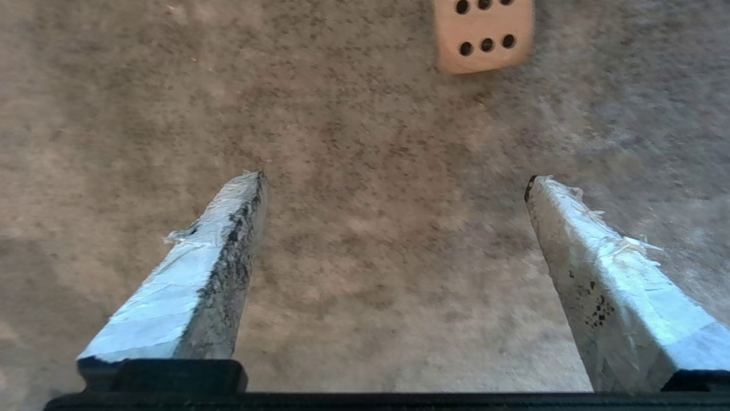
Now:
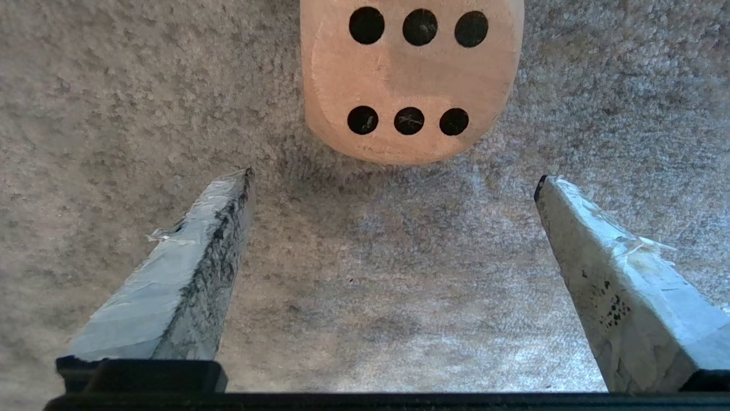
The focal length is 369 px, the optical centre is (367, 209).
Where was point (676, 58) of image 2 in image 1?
out of view
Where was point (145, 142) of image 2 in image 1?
[348, 118]
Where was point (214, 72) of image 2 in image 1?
[383, 71]
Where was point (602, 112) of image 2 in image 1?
[625, 46]
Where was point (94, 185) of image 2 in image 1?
[320, 149]
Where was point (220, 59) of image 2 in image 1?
[386, 64]
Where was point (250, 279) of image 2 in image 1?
[404, 208]
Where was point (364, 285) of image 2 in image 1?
[481, 206]
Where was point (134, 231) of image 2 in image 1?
[338, 178]
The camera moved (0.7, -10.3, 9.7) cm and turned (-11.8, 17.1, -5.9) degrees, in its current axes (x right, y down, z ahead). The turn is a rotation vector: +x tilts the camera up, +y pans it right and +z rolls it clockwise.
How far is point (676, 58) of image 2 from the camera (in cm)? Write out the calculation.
Match in image 1: out of view, so can't triangulate
Depth ≈ 14.8 cm
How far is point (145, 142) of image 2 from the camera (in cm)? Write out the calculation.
Match in image 1: (348, 118)
Lens distortion: small
Without the rotation = (348, 118) rotated by (11.8, -17.1, 5.9) degrees = (241, 15)
Shift in y = 15 − 142 = -127 px
Pixels from centre = 15 − 209 = -194 px
Depth = (focal length × move down − pixels from centre × move ahead) / shift = (369 × (-10.3) − (-194) × 9.7) / (-127) = (-3800.7 − (-1881.8)) / (-127) = -1918.9 / (-127) = 15.1 cm
